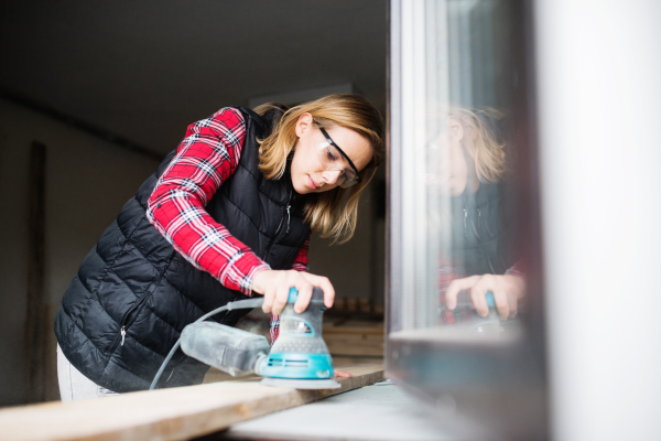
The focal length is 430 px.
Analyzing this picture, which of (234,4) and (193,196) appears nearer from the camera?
(193,196)

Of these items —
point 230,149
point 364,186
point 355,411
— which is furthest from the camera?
point 364,186

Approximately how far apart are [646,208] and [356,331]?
12.1 ft

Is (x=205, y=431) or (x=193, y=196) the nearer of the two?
(x=205, y=431)

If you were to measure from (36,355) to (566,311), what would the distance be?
4638 millimetres

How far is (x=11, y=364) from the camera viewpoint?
12.3ft

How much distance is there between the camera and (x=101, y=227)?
4.80 m

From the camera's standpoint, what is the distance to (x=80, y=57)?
353 centimetres

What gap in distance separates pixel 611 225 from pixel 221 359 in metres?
0.74

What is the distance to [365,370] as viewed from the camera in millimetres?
1310

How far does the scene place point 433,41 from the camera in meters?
0.64

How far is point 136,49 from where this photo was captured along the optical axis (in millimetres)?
3424

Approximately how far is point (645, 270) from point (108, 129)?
528 cm

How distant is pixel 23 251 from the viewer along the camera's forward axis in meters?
3.96

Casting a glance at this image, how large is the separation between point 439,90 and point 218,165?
2.16ft

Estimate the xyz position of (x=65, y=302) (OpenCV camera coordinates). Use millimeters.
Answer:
(-740, 229, 1209)

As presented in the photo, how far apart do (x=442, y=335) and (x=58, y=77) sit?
4324 mm

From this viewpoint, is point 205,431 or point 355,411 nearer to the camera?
point 205,431

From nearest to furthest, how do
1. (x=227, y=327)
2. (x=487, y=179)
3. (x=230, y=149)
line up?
(x=487, y=179), (x=227, y=327), (x=230, y=149)

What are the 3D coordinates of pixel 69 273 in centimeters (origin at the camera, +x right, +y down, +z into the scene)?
(-260, 53, 432)

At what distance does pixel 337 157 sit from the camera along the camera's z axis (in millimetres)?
1250

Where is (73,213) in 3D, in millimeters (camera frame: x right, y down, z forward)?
(-2655, -74, 4465)

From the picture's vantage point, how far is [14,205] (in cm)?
392
